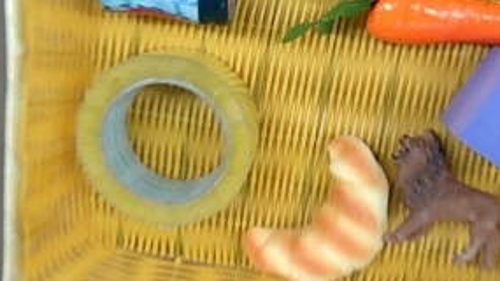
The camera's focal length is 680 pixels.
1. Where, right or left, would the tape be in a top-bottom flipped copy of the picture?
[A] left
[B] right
A
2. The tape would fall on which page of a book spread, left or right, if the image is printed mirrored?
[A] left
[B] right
B
